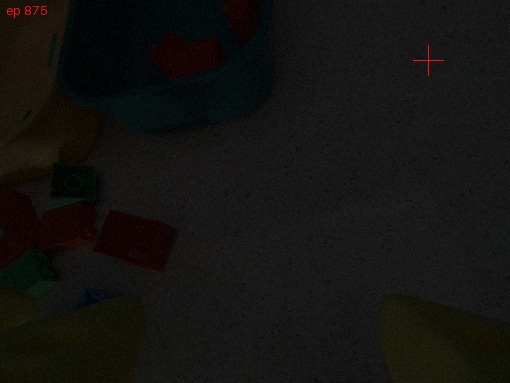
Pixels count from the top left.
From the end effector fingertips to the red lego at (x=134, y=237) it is 0.146 m.
